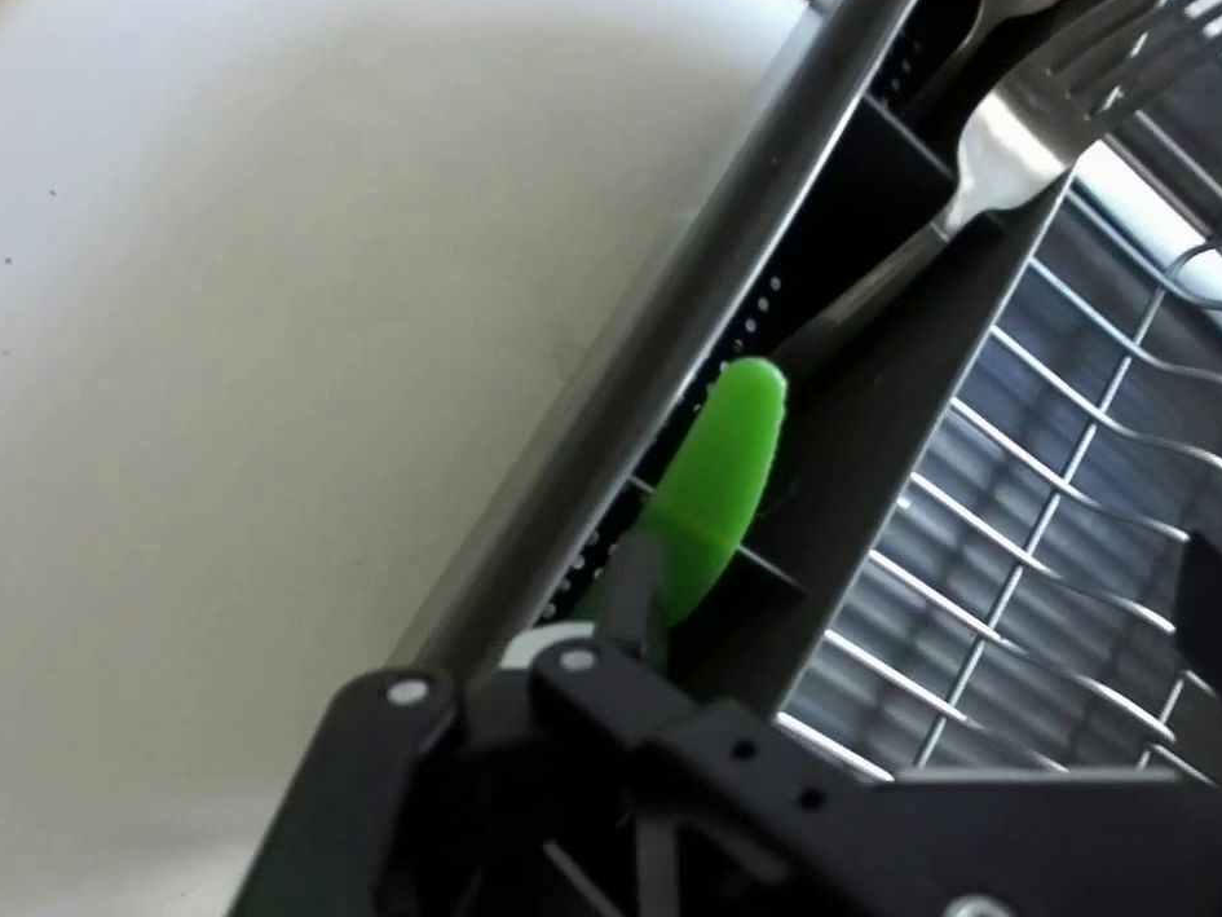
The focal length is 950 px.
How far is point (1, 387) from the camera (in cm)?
26.9
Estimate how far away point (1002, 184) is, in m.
0.214
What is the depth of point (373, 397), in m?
0.305
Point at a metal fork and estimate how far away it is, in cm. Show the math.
Position in the image: (1081, 84)
Opposite edges: (986, 97), (1051, 182)
Apparent span = √((1051 - 986)² + (182 - 97)²) = 107 px
Physical span ≈ 2.4 cm
Distance = focal length × physical span / apparent span = 950 × 2.4 / 107 = 21.3 cm
